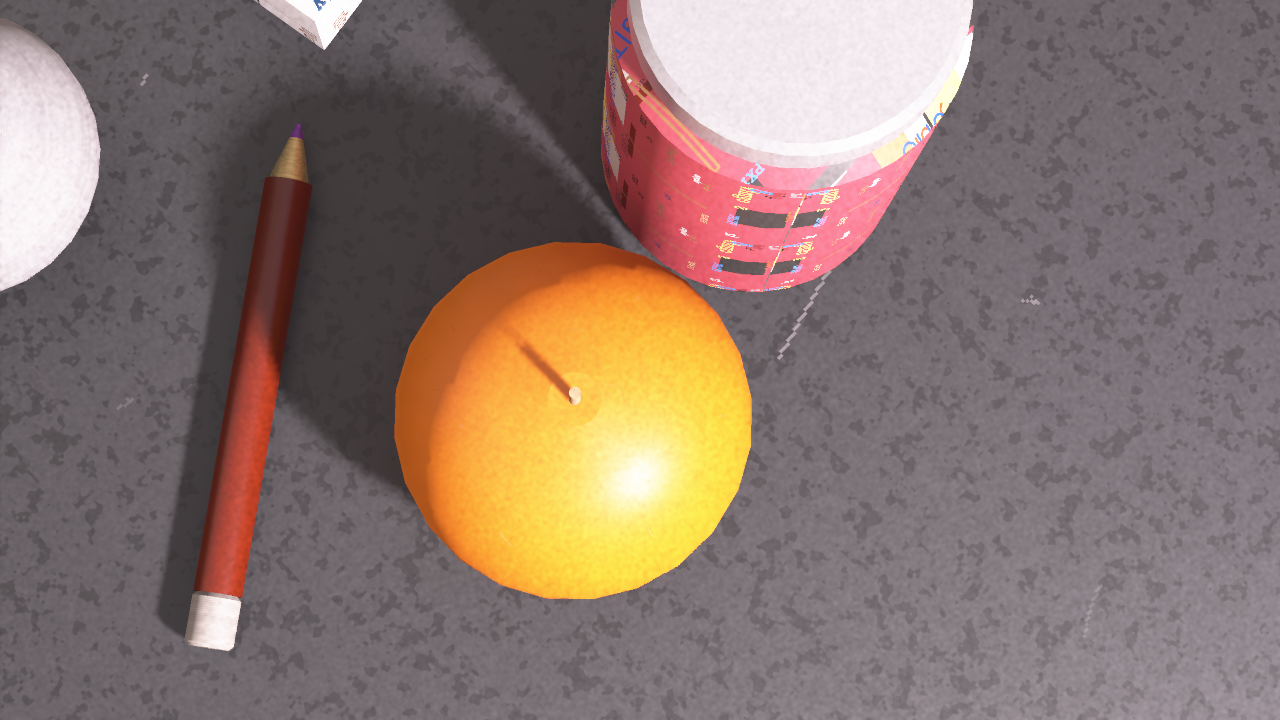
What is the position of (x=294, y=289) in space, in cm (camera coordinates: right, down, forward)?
(-8.2, -1.7, 65.9)

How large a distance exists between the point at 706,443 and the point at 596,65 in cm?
12.1

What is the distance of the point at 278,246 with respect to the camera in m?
0.66

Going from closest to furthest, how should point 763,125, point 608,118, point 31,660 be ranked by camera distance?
point 763,125, point 608,118, point 31,660

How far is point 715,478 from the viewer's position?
1.981ft

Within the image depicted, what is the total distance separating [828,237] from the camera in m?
0.61

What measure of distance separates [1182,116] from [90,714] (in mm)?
300

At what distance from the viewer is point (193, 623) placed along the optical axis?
0.64 m

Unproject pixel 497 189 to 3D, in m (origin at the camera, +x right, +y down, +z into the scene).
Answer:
(-0.035, -0.041, 0.670)

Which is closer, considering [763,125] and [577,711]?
[763,125]

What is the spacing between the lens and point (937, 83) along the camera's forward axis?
529mm

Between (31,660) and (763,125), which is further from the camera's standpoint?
(31,660)

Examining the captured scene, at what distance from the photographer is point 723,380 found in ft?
1.99

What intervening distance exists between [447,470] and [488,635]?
71 mm

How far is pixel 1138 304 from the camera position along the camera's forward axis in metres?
0.67

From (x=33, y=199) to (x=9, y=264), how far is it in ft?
0.06

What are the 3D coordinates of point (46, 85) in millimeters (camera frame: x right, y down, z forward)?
(-132, -61, 617)

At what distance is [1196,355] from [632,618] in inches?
5.94

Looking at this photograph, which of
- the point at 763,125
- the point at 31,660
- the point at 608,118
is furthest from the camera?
the point at 31,660

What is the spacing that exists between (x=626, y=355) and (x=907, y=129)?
0.281 ft

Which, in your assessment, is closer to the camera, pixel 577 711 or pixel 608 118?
pixel 608 118

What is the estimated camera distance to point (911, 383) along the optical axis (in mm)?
667

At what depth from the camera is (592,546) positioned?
596mm
